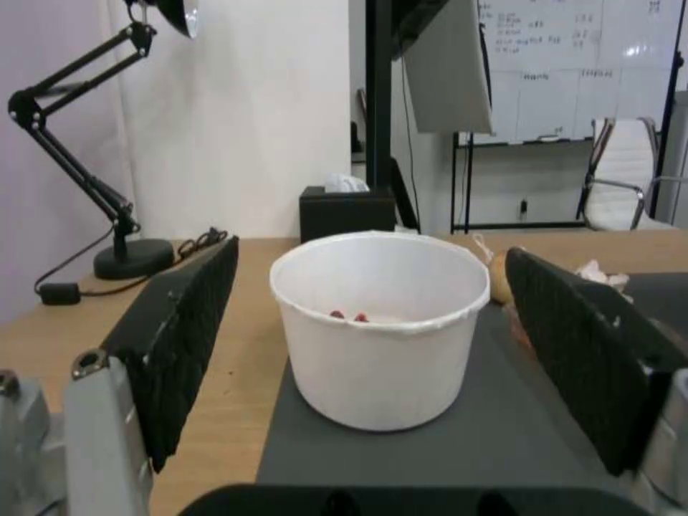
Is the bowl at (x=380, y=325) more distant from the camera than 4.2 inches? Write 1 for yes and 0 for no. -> 1
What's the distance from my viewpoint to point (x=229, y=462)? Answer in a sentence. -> In camera coordinates, point (x=229, y=462) has a depth of 11.6 inches.
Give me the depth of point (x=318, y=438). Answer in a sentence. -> Point (x=318, y=438) is at a depth of 12.2 inches.
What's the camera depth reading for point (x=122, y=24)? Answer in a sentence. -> Point (x=122, y=24) lies at roughly 29.9 inches from the camera.
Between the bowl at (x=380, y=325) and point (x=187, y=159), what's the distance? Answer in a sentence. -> Measured point to point, the bowl at (x=380, y=325) and point (x=187, y=159) are 28.0 inches apart.
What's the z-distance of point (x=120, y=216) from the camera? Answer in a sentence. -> From the lens, point (x=120, y=216) is about 26.2 inches away.
